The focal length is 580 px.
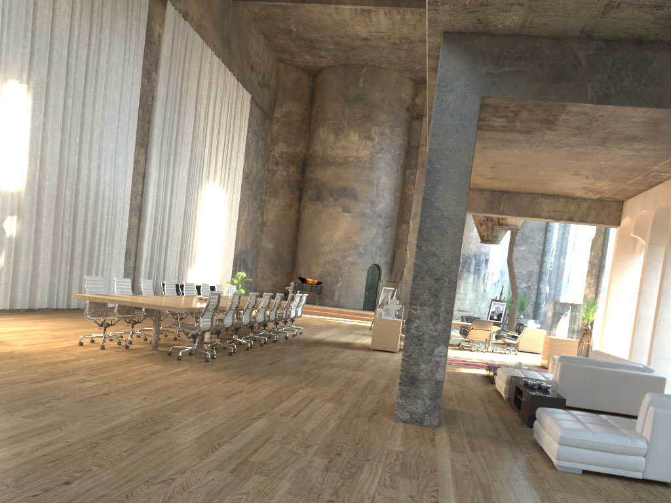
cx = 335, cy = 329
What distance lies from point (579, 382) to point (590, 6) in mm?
4666

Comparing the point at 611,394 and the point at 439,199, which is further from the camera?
the point at 611,394

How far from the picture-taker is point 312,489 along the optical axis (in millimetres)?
3614

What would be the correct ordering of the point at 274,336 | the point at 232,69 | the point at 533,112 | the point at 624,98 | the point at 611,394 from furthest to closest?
the point at 232,69 > the point at 274,336 > the point at 611,394 > the point at 533,112 > the point at 624,98

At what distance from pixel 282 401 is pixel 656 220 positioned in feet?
27.7

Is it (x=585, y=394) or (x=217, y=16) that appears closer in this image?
(x=585, y=394)

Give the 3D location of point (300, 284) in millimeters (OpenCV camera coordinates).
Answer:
(-1575, -2012, 25874)

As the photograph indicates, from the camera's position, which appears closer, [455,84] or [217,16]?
[455,84]

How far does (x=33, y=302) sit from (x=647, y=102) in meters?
11.6

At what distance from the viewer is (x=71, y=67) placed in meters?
12.4

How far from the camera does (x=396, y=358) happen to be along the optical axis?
11.6 metres

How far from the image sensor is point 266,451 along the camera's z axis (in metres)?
4.30

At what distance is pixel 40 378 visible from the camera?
588 centimetres

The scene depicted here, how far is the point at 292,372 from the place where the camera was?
8.18 metres

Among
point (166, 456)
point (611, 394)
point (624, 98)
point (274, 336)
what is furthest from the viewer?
point (274, 336)

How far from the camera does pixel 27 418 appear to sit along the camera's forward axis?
4419 millimetres

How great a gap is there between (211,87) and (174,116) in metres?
3.12

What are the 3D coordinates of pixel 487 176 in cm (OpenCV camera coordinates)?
(306, -309, 1162)

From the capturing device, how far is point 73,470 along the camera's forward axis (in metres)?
3.46

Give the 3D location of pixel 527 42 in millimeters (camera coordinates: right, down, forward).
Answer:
(1817, -2717, 5459)

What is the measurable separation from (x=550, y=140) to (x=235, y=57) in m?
16.7

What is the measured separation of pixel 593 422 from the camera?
500 cm

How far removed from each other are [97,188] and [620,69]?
11995mm
